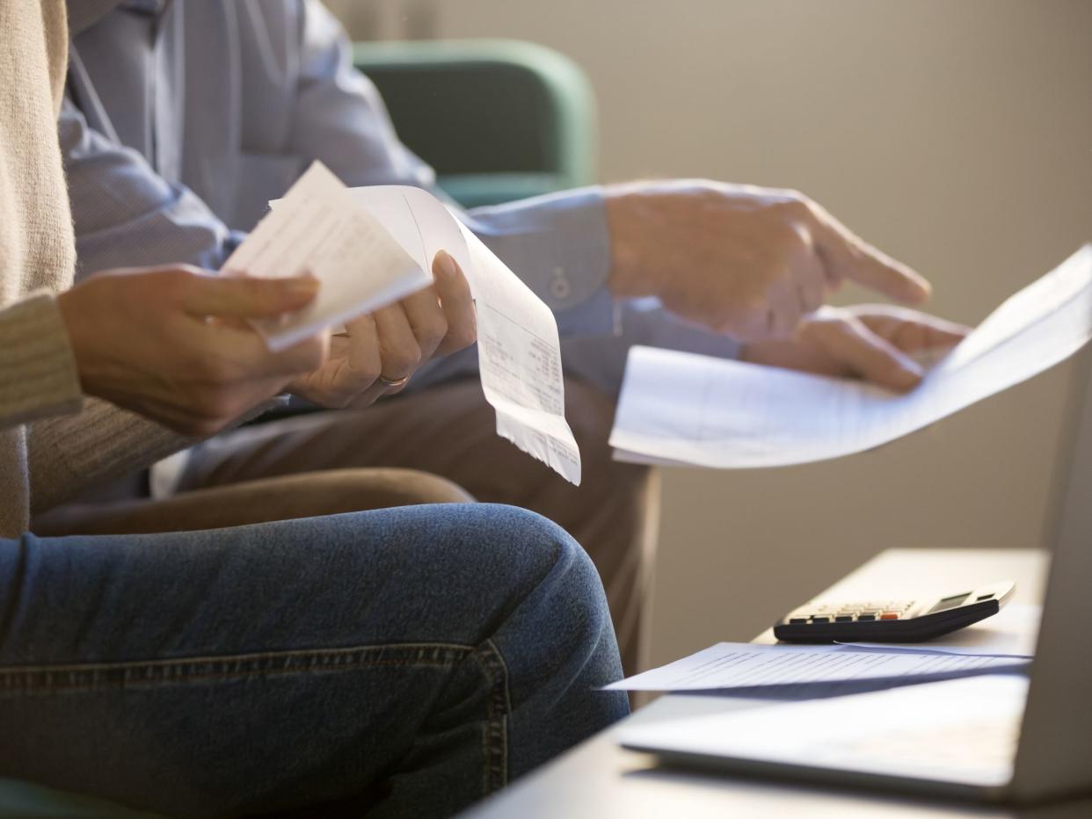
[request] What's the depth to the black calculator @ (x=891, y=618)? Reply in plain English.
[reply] The distance between the lens and the black calculator @ (x=891, y=618) is 40.8 inches.
